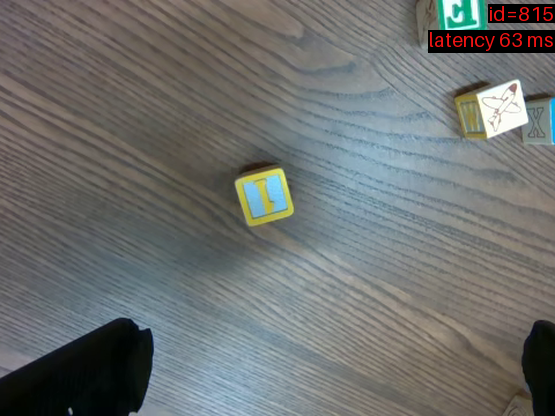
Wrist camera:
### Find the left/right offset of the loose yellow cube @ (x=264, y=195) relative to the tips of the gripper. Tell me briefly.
It comes to 3.6 centimeters left.

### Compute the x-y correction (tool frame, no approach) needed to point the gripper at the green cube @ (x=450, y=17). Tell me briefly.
Slide 7.5 centimeters right and 7.7 centimeters up.

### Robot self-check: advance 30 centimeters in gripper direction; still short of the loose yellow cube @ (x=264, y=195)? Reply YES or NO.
NO.

